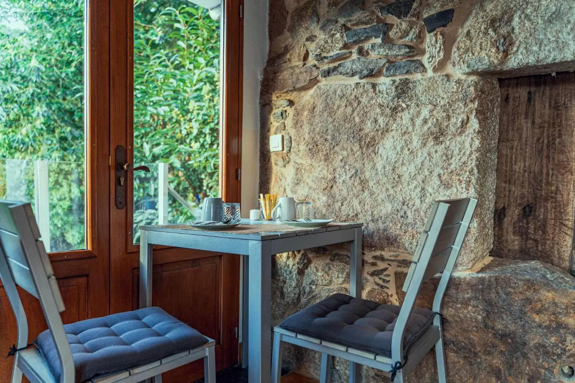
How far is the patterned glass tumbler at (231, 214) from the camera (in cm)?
177.2
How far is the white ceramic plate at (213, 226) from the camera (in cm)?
163.6
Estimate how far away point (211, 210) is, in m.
1.754
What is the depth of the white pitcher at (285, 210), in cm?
200.4
